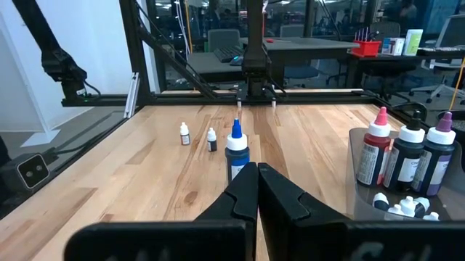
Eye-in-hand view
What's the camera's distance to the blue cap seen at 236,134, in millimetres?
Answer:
~313 millimetres
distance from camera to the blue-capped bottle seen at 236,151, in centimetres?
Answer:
~31.3 centimetres
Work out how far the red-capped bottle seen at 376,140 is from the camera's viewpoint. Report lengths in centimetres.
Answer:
~32.8 centimetres
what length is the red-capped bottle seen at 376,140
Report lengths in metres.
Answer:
~0.117 metres
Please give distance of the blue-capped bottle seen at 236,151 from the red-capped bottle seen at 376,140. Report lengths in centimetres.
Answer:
~19.7 centimetres
